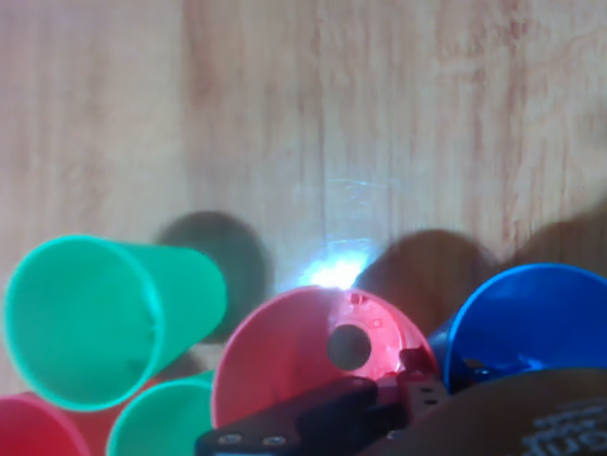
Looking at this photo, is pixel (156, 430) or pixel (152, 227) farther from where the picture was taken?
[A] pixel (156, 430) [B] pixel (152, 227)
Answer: [B]
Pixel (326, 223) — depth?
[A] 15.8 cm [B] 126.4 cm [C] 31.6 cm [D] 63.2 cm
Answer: [C]
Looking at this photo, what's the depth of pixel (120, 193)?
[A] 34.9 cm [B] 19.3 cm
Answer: [A]
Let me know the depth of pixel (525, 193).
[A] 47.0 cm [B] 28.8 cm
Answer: [B]
